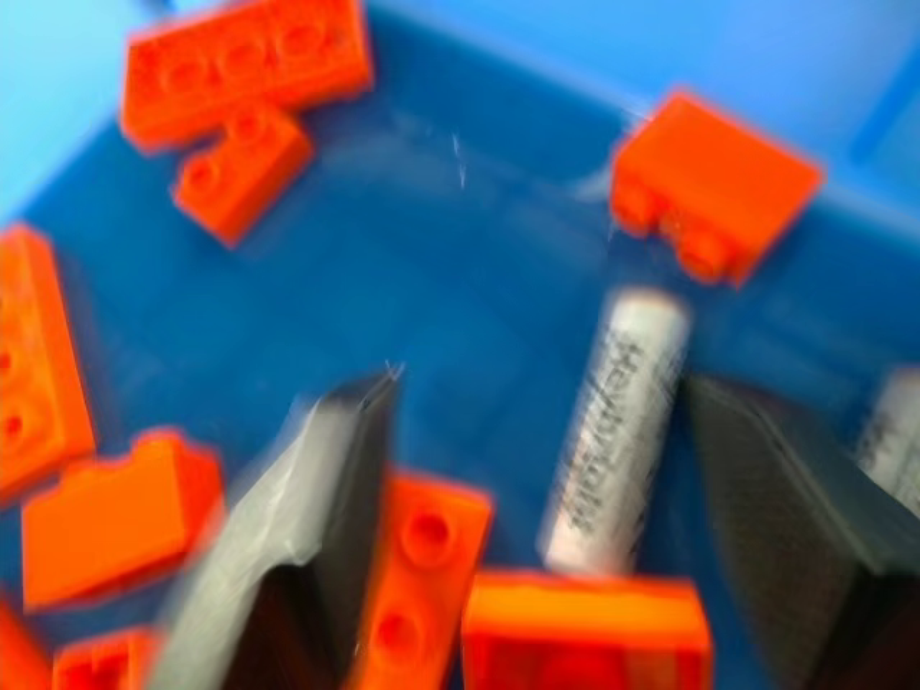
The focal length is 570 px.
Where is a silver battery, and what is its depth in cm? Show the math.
Pixel: (617, 433)
Edges: (572, 421), (663, 444)
Size in pixels = sqrt((663 - 572)**2 + (444 - 421)**2) = 94 px
Actual size ~ 1.6 cm
Distance = focal length * actual size / size in pixels = 570 * 1.6 / 94 = 9.7 cm
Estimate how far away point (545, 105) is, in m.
0.123
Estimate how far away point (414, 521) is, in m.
0.095
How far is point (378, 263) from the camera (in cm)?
12.3
